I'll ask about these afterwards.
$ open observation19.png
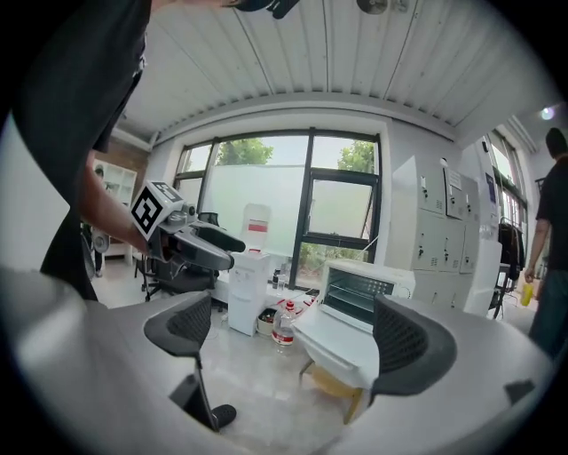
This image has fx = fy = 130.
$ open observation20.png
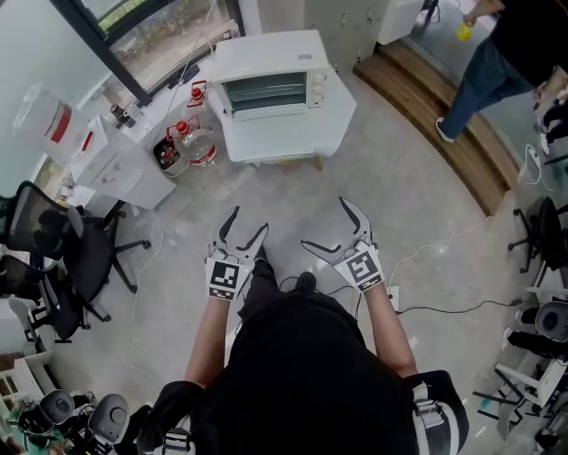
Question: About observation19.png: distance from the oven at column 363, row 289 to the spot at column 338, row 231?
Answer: 107 centimeters

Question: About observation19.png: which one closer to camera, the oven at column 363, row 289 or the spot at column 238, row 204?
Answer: the oven at column 363, row 289

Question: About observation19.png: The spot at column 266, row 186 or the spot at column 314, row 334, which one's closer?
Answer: the spot at column 314, row 334

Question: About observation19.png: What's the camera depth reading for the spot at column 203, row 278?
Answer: 131 centimeters

